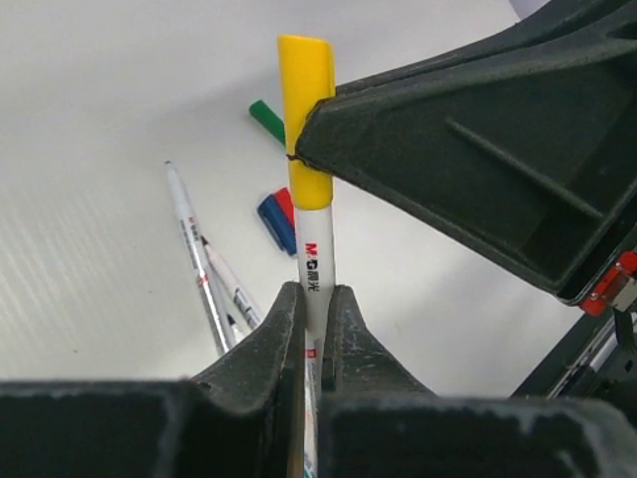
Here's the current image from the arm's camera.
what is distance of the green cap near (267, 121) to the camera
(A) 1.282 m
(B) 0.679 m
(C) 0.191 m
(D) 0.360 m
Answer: (D) 0.360 m
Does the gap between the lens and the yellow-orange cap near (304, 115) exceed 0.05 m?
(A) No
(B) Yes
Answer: (B) Yes
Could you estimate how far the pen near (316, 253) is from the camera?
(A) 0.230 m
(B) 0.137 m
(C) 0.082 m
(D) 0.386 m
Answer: (B) 0.137 m
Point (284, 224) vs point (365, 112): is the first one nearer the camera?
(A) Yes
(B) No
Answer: (B) No
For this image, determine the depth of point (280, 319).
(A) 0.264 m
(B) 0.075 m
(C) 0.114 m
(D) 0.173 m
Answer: (C) 0.114 m
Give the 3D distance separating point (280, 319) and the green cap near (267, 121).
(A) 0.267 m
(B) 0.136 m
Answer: (A) 0.267 m
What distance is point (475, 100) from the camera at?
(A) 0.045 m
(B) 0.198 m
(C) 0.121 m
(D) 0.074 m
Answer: (C) 0.121 m
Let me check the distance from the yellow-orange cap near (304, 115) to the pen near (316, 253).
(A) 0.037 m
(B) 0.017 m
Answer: (A) 0.037 m
